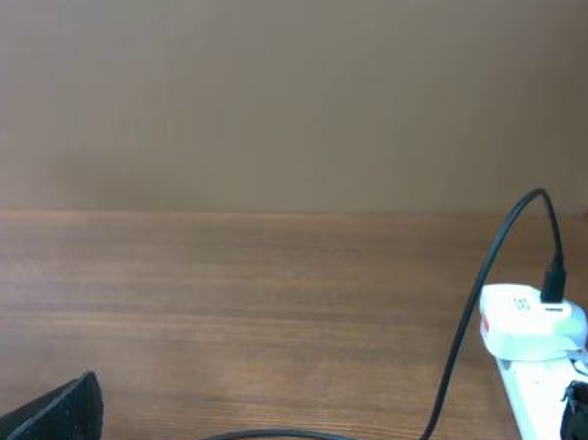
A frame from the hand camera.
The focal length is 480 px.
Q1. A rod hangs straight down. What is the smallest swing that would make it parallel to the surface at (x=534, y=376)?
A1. About 76 deg.

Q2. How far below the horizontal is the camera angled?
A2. About 24 deg.

